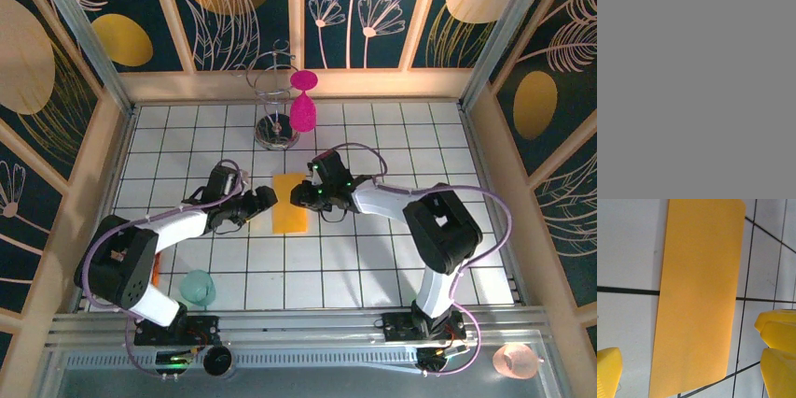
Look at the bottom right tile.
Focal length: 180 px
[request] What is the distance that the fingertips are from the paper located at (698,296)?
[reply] about 3.3 inches
